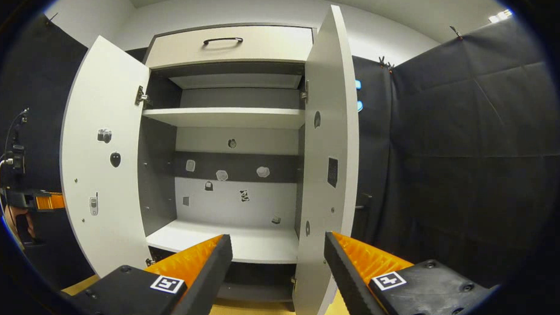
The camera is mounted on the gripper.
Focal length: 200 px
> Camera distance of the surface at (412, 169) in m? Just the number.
0.283
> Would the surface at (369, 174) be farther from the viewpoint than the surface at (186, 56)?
Yep
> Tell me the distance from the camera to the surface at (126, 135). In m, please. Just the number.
0.129
